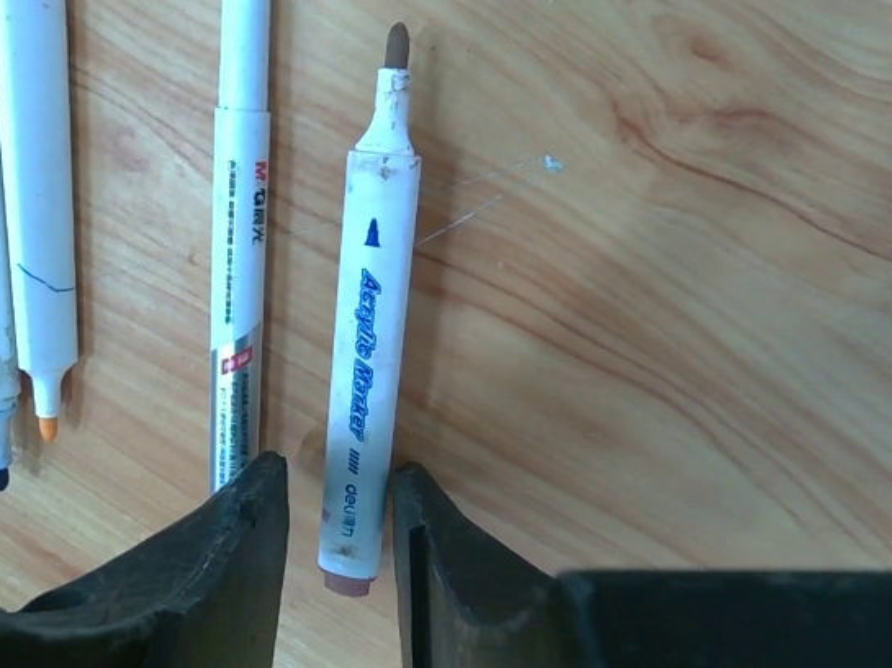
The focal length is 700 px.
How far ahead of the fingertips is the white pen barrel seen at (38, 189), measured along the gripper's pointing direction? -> about 37 millimeters
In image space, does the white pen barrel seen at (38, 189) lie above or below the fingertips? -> above
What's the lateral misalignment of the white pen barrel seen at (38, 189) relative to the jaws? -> 59 millimeters left
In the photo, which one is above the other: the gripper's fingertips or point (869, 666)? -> the gripper's fingertips
